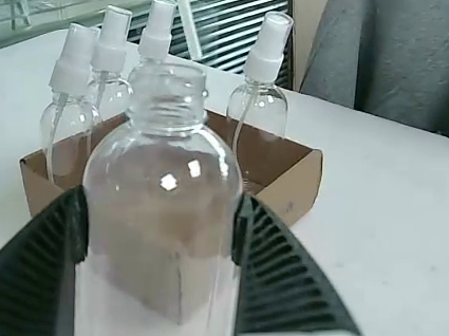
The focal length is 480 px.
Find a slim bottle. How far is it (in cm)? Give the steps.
Location: (70, 115)
Edge pixels: (54, 182), (91, 28)
Apparent size = √((91 - 54)² + (182 - 28)²) = 158 px
Actual size ≈ 10.3 cm
Distance = focal length · actual size / apparent size = 480 · 10.3 / 158 = 31.3 cm
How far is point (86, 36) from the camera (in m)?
0.281
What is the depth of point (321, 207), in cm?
36.0
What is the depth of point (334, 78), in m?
0.545
